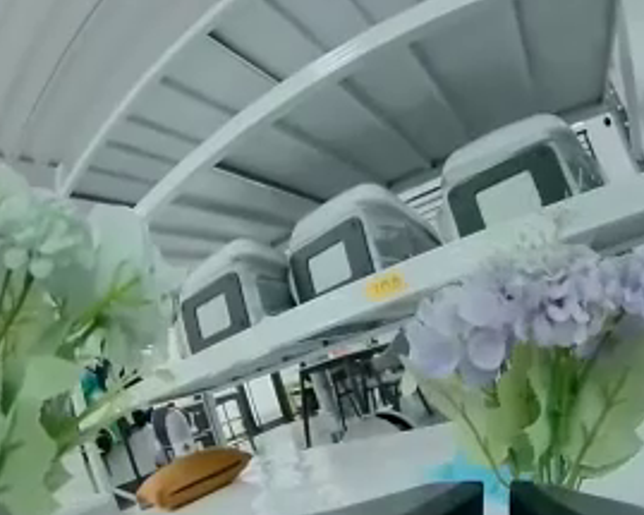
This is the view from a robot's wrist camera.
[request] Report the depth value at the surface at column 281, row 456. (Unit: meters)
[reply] Approximately 1.372 meters.
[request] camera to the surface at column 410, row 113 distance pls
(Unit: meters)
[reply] Approximately 0.870 meters.
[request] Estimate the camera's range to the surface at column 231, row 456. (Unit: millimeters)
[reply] Approximately 1246 millimeters.
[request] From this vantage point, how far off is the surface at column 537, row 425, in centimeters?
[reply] Approximately 11.8 centimeters.
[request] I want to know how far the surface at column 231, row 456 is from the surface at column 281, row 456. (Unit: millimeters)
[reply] Approximately 217 millimeters.
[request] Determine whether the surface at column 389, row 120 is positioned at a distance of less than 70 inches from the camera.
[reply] Yes.
